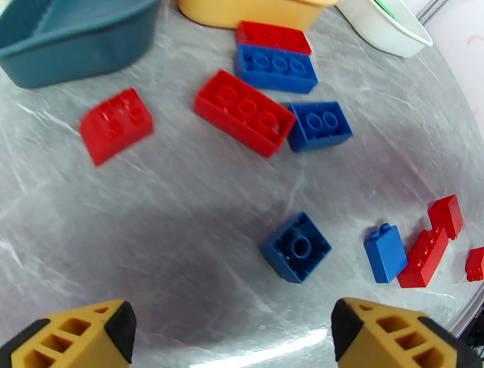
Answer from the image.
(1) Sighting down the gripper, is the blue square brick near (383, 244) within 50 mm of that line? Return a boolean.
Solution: false
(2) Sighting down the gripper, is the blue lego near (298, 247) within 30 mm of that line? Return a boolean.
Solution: false
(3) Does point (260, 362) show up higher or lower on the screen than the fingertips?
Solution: lower
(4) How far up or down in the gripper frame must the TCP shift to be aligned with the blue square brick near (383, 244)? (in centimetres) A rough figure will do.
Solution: down 3 cm
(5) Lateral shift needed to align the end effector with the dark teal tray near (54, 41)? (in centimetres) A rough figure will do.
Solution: left 11 cm
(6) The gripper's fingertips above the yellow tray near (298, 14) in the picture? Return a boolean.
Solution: false
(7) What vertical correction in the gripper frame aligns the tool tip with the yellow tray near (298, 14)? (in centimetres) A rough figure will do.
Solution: up 14 cm
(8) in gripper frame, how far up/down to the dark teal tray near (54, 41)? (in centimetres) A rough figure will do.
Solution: up 12 cm
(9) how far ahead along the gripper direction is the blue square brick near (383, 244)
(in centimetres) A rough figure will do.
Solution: approx. 7 cm
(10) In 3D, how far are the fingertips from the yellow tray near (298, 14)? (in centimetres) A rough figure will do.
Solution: approx. 23 cm
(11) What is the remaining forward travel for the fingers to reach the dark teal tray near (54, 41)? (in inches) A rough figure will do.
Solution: approx. 3 in
